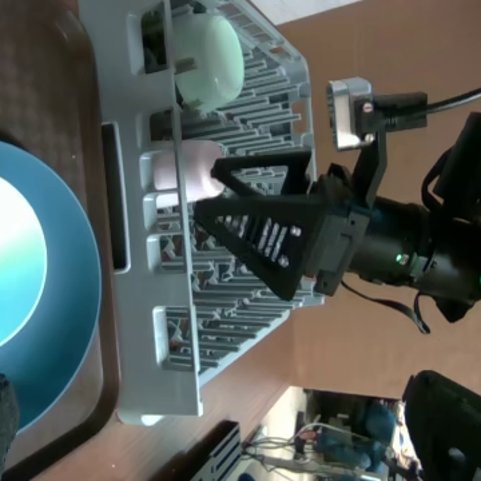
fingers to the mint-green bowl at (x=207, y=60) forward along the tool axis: 44.7 cm
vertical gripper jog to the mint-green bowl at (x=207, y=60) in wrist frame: up by 4.1 cm
